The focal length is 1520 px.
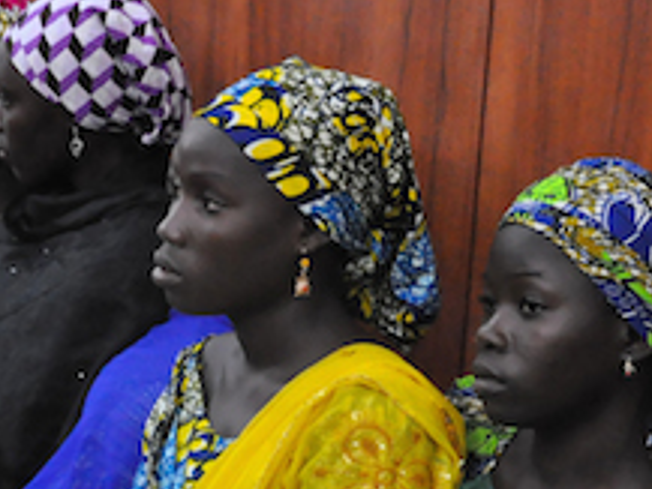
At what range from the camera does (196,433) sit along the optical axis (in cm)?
228

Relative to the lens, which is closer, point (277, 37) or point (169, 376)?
point (169, 376)

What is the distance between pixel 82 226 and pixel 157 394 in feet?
1.83

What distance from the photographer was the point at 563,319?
6.47 ft

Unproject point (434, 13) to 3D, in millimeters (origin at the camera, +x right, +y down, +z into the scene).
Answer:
(191, -412, 2752)

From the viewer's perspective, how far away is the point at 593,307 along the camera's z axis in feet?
6.48

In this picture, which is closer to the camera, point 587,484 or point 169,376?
point 587,484

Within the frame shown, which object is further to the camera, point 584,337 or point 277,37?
point 277,37

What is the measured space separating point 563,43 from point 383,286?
0.50m

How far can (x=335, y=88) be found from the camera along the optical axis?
2334 millimetres

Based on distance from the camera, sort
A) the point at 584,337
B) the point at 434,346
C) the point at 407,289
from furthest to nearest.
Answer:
the point at 434,346, the point at 407,289, the point at 584,337

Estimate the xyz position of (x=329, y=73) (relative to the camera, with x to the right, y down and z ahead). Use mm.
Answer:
(4, -267, 2391)

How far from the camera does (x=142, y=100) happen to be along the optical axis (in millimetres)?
2999

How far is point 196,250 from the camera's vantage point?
2284 millimetres

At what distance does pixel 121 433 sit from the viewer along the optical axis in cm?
253

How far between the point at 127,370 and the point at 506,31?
871mm

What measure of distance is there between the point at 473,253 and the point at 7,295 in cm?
93

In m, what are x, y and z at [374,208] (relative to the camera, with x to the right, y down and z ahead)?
(0.07, -0.05, 2.31)

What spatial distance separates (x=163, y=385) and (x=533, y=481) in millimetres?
772

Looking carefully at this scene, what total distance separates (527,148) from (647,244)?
60cm

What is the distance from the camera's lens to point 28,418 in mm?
2802

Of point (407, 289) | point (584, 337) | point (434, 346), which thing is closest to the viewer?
point (584, 337)

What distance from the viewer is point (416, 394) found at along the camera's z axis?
6.97 feet
